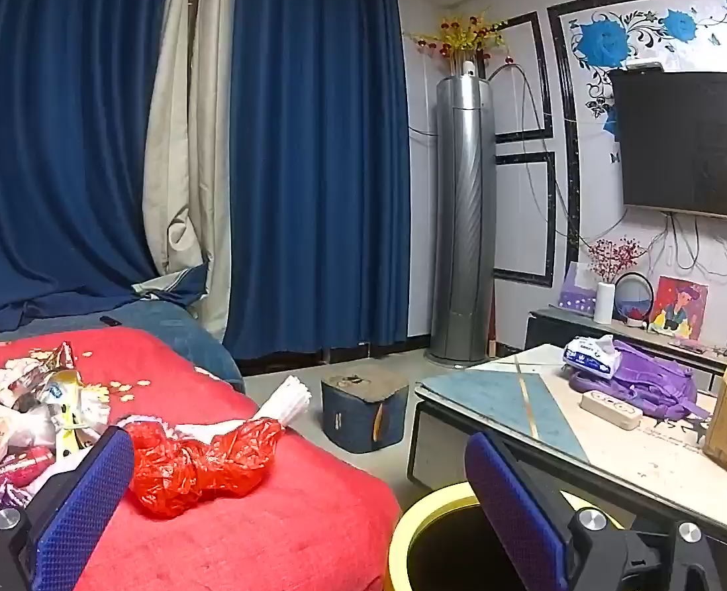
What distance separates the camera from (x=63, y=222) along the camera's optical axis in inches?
56.30

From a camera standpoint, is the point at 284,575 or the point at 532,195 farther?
the point at 532,195

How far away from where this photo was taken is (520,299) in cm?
246.8

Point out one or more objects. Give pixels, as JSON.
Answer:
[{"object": "wall-mounted black television", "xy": [718, 148]}]

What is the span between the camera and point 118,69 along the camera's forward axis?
4.714 feet

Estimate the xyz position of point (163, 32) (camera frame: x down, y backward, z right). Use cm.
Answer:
(-129.6, -148.2, -89.6)

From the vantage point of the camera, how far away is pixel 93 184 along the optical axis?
58.71 inches

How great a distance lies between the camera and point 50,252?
1.391m

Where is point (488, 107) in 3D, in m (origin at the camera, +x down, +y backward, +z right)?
(-1.175, -2.290, 0.819)

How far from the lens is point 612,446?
25.54 inches

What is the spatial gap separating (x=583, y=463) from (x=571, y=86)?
225.5cm

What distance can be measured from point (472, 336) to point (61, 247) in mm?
2302

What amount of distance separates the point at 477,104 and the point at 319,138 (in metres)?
1.012

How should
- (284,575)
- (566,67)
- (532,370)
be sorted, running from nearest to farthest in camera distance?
(284,575) → (532,370) → (566,67)

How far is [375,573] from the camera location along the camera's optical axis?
0.858 ft

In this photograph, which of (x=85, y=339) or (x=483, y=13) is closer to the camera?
(x=85, y=339)

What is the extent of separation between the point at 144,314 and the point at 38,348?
78.5cm

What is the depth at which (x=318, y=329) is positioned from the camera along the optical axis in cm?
226.8
